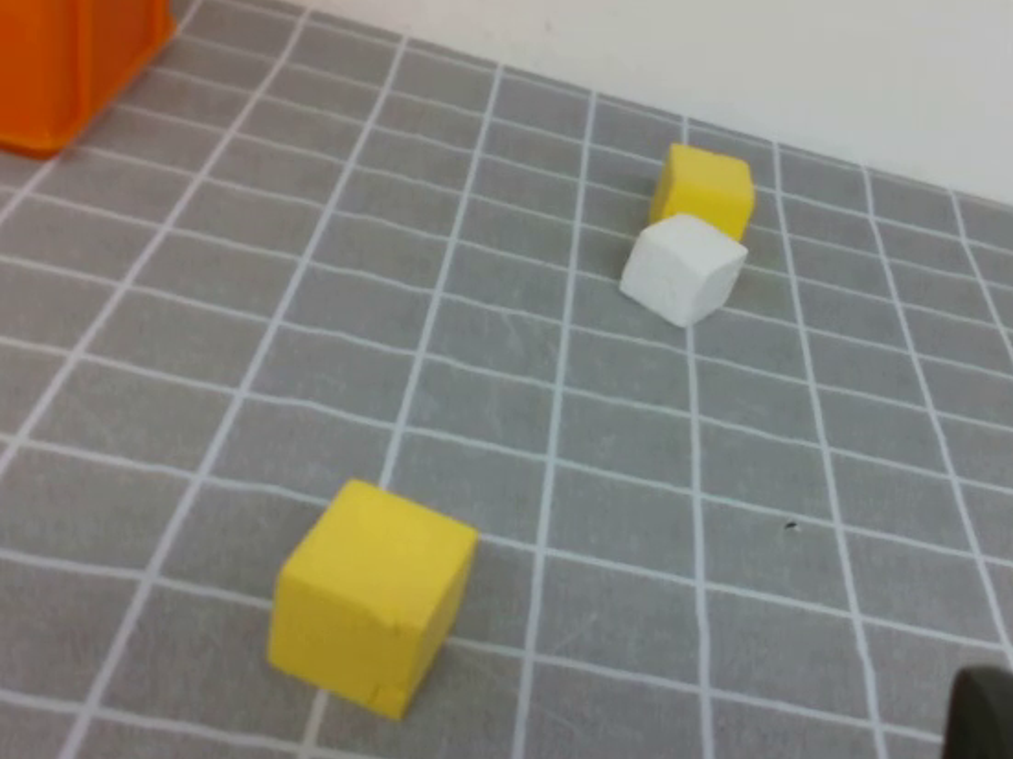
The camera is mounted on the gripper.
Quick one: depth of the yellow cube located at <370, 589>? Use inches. Approximately 10.0 inches.
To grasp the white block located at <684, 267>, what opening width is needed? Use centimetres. Around 4.3 centimetres, I'd say.
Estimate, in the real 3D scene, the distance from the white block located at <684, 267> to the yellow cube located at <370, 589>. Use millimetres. Roughly 216 millimetres.
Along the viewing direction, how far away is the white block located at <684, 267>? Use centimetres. 42.3 centimetres, roughly.
